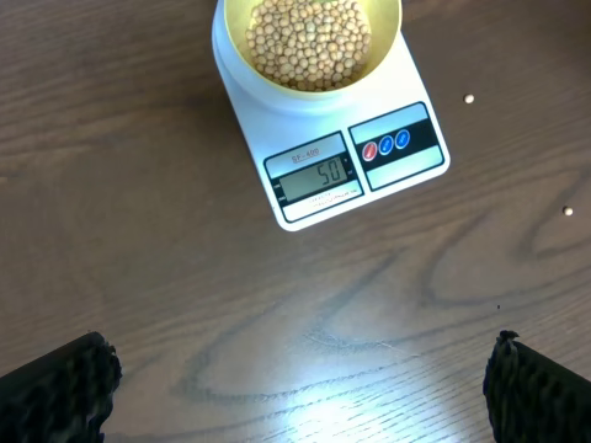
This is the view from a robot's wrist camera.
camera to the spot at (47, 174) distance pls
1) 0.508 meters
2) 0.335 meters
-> 2
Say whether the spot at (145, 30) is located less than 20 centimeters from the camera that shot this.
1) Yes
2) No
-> 2
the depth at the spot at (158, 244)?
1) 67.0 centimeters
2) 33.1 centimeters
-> 2
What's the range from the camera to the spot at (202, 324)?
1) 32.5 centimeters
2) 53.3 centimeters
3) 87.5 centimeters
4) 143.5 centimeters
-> 1
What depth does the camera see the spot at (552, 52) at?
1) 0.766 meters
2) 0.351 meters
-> 2
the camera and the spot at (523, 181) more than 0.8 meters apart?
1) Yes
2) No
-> 2
